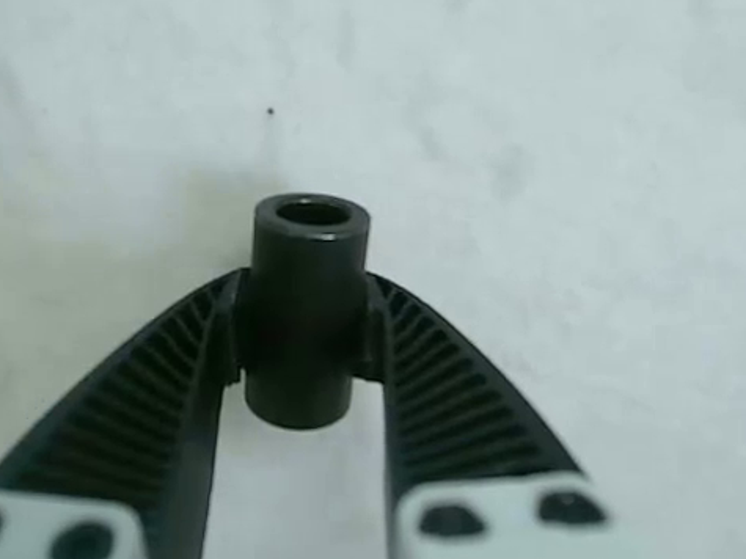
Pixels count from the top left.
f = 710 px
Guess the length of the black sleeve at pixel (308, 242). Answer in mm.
I'd say 40 millimetres.
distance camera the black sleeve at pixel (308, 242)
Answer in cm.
Maybe 10.9 centimetres.
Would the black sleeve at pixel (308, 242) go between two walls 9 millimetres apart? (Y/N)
N.
